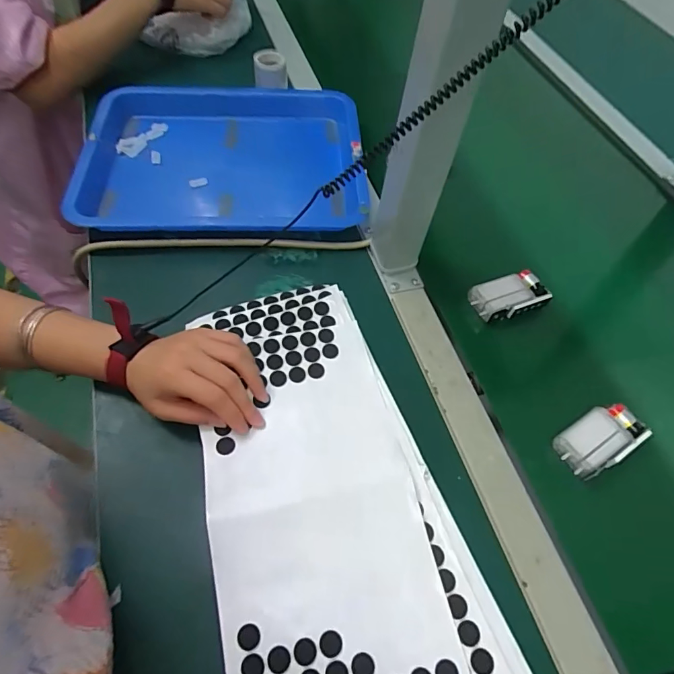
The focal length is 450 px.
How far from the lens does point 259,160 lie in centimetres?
58.4

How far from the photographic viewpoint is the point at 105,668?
10.01 inches

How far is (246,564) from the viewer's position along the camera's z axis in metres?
0.312

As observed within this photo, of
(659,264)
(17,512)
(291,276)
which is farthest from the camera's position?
(659,264)

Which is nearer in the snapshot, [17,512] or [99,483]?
[17,512]

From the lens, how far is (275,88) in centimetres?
61.7

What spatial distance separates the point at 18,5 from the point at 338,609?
0.739m

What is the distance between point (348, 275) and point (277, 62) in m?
0.344

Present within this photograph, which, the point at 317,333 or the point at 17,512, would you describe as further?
the point at 317,333

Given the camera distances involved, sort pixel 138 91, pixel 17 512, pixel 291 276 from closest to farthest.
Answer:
pixel 17 512, pixel 291 276, pixel 138 91

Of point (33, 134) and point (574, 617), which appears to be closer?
point (574, 617)

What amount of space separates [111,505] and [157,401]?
0.293 ft

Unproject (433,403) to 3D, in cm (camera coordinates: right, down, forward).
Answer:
(9.0, 6.2, 41.9)

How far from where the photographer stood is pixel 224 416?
347 millimetres

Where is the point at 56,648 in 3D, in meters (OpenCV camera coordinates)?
(-0.154, 0.171, 0.246)

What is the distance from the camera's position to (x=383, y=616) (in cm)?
29.9

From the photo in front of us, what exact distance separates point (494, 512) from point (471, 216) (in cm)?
56.3

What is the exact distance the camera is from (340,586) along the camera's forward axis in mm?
307

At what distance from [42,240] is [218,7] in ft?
1.771

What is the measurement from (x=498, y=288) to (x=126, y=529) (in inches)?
16.19

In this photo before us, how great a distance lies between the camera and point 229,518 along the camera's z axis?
0.325 metres

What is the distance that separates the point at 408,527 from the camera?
324 mm

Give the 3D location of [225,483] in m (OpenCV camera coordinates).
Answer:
(-0.084, 0.111, 0.339)
